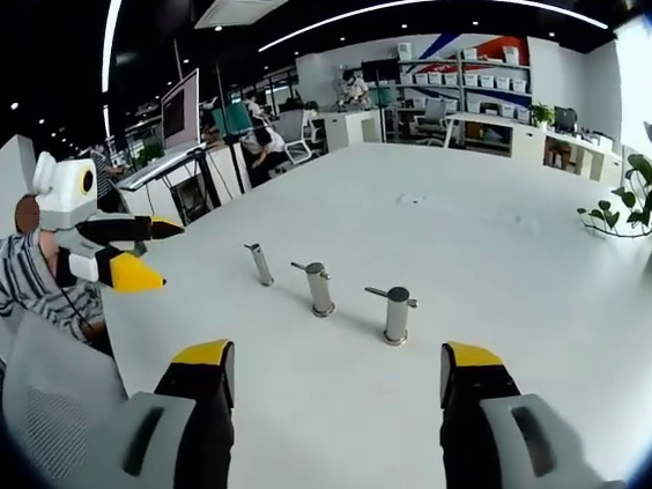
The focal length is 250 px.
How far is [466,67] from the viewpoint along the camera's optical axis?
3.249 meters

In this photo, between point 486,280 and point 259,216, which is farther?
point 259,216

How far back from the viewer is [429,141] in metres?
3.915

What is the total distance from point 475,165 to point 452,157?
0.117 metres

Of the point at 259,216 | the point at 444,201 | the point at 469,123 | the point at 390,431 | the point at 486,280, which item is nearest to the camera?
the point at 390,431

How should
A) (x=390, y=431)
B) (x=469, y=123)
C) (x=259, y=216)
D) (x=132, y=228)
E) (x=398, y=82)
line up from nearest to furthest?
(x=390, y=431) < (x=132, y=228) < (x=259, y=216) < (x=469, y=123) < (x=398, y=82)

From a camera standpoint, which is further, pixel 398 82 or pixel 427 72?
pixel 398 82

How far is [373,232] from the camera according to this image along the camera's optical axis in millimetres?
412

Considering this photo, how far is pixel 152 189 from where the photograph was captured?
1537 mm

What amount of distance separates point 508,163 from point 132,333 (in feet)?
3.697

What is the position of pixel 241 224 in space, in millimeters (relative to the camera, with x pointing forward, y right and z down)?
(517, -187, -43)

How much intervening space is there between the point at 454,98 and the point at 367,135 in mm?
2216

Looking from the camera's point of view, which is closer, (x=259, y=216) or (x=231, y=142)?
(x=259, y=216)

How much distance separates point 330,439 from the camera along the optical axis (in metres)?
0.154

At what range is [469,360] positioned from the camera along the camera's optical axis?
0.079 metres

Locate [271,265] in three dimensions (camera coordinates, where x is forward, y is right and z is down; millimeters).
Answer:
(375, -85, 33)

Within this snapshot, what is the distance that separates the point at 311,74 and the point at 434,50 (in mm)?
2982

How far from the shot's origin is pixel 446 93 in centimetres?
374.1

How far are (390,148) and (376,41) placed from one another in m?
5.280

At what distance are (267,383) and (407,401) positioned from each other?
0.434 ft

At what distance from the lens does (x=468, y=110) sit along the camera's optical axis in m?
3.629

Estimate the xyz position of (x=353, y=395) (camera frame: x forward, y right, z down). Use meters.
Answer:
(0.188, 0.024, 0.135)

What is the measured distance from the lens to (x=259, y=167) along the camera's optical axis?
233.3cm
